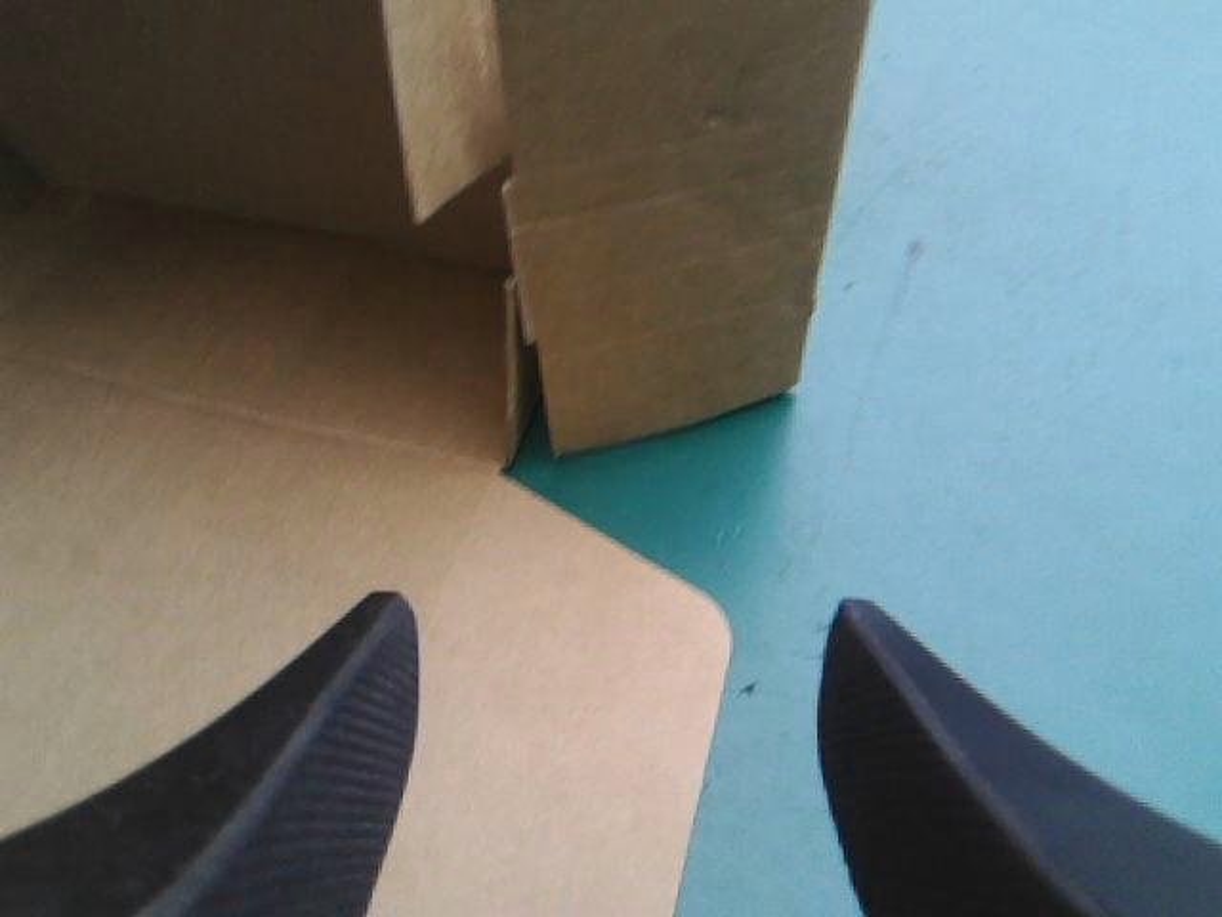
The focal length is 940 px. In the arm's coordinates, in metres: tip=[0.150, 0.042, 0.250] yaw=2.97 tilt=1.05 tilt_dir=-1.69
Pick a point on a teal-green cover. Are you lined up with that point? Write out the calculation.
Teal-green cover: at (1032, 287)
Spot straight below the gripper: below the image
Gap right in the image ≈ 0.161 m
Gap up in the image ≈ 0.243 m
Image right, in the arm's axes = (cos(yaw), sin(yaw)) = (cos(2.97), sin(2.97)) = (-0.985, 0.171)
Image up, in the arm's axes = (-sin(yaw), cos(yaw)) = (-0.171, -0.985)
Move = gap right × image right + gap up × image up = 0.161 × (-0.985, 0.171) + 0.243 × (-0.171, -0.985) = (-0.200, -0.212) m
New position = tip + move = (0.150, 0.042) + (-0.200, -0.212) = (-0.050, -0.170) m
Length of the move = √((-0.200)² + (-0.212)²) = 0.291 m
Lined up (within 0.02 m)? 0.291 ≥ 0.02, so no
